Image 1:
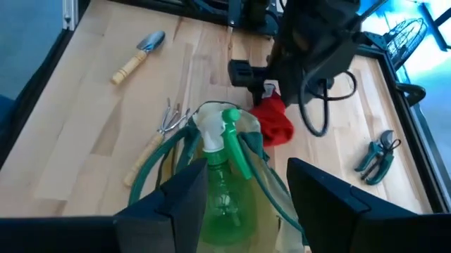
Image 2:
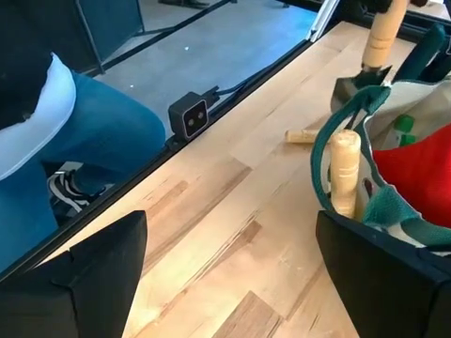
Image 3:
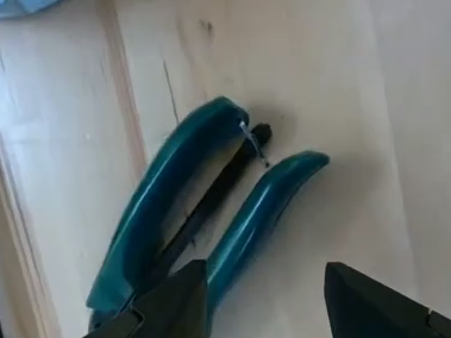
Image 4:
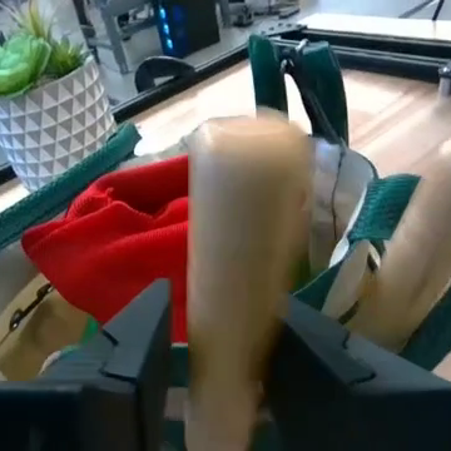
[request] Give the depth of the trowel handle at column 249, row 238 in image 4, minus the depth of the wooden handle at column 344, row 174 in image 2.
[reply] -5.0 in.
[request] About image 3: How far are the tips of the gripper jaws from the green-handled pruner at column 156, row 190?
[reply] 2.2 in.
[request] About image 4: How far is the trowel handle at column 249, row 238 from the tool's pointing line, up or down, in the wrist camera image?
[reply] Up: 1.2 in.
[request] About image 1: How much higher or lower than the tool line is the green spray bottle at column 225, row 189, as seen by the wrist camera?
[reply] Down: 3.7 in.
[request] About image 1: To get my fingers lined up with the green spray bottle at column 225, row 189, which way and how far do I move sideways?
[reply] Left: 0.6 in.
